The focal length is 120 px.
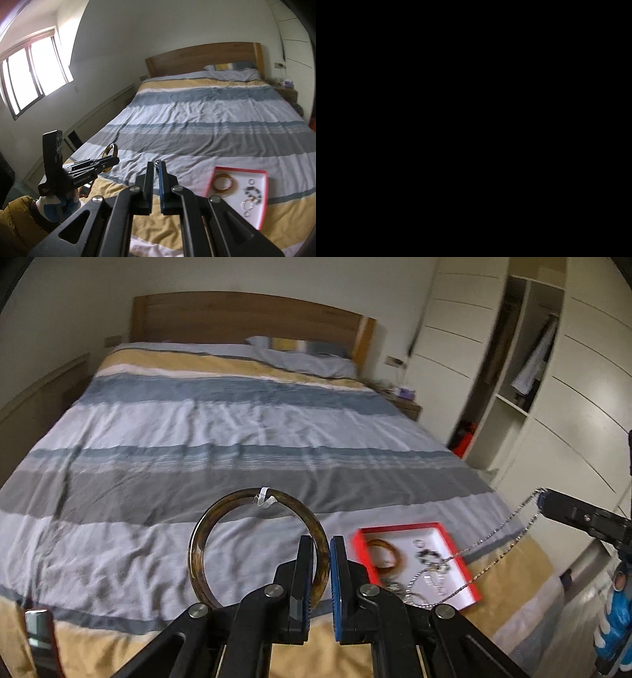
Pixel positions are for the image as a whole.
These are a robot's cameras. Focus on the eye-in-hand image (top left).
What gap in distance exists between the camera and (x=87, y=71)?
1.33m

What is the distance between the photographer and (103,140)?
0.84 metres

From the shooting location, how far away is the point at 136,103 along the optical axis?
1.33 m

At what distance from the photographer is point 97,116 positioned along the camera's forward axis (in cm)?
159.4

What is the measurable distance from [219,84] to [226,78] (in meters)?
0.18

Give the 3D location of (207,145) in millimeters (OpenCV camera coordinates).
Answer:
(235, 55, 515)

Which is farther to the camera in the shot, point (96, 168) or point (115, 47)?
point (115, 47)

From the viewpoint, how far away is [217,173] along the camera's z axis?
1.241ft

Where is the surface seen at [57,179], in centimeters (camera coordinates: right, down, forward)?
(-15.6, 7.4, 13.3)

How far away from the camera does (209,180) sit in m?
0.34

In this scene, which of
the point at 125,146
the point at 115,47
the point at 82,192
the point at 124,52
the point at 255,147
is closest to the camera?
the point at 255,147

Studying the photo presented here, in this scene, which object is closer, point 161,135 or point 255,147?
point 255,147

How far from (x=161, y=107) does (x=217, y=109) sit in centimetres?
47.8

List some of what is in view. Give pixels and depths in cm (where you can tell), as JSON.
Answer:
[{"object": "wooden headboard", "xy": [203, 57], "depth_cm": 136.8}, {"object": "pillow", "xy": [233, 74], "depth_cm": 112.2}, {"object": "window", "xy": [33, 73]}, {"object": "dark beaded bracelet", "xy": [254, 195]}, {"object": "amber bangle", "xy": [224, 184]}]

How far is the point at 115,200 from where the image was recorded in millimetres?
69

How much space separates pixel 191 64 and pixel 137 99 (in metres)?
0.95

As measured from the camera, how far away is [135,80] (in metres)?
2.15

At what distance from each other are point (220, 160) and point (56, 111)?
63.05 inches
